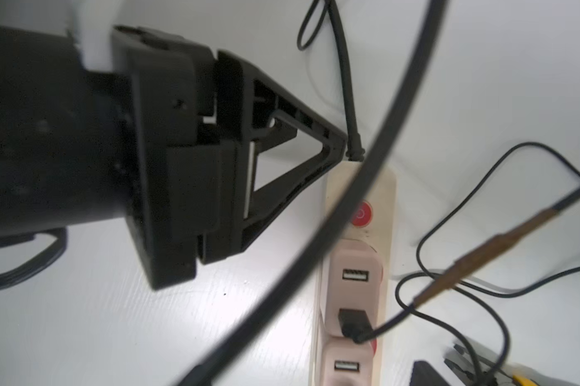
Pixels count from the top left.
[INFO] the power strip at (372, 222) forward offset from the gripper tips along the tool axis: 11 centimetres
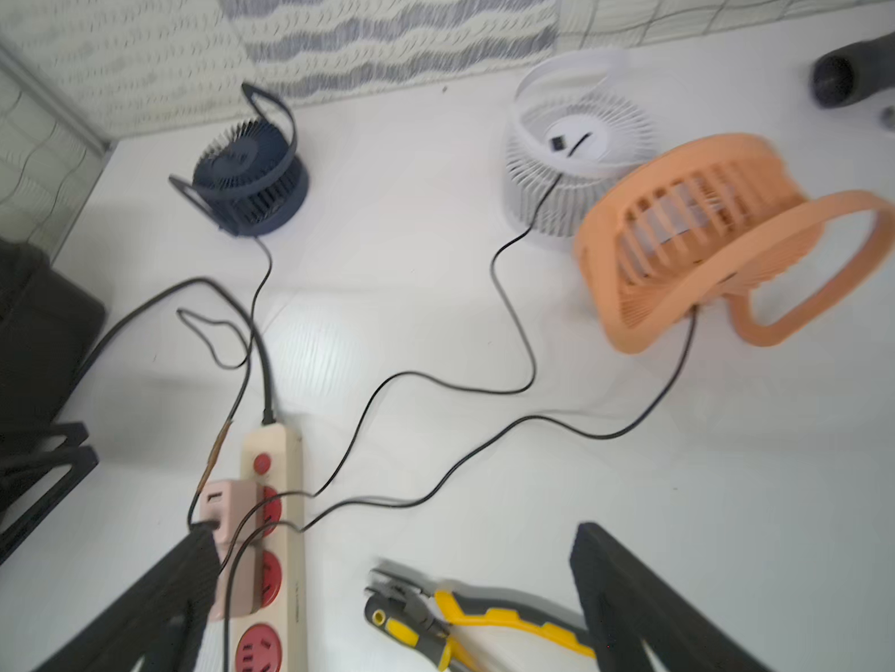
[INFO] the power strip at (269, 632) forward offset from the gripper tips along the tool axis: 10 centimetres
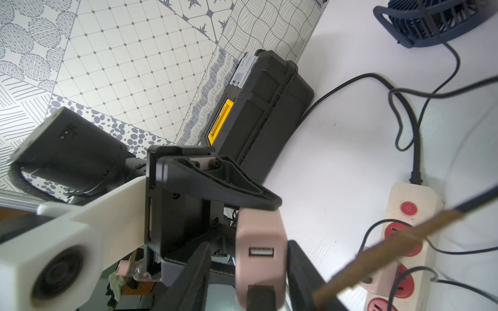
[INFO] the power strip at (415, 202) forward offset from the gripper tips along the tool axis: 11 centimetres
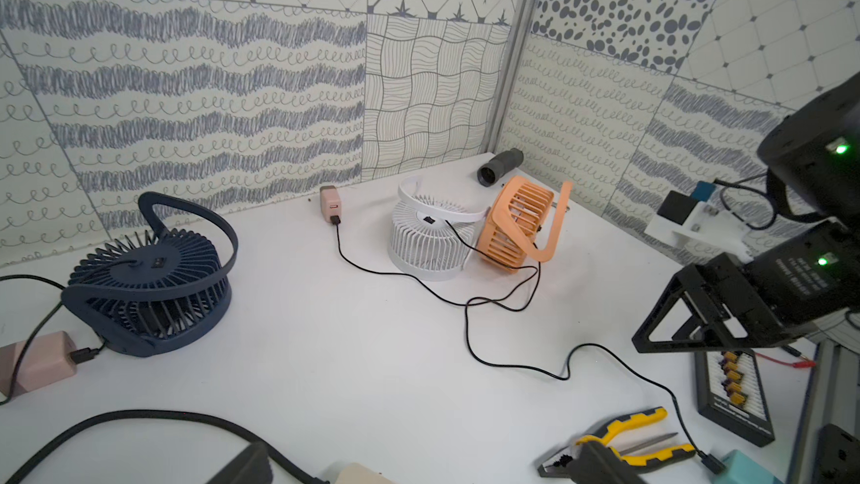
[INFO] the orange desk fan at (517, 215) forward offset from the gripper tips along the tool axis: 37 centimetres
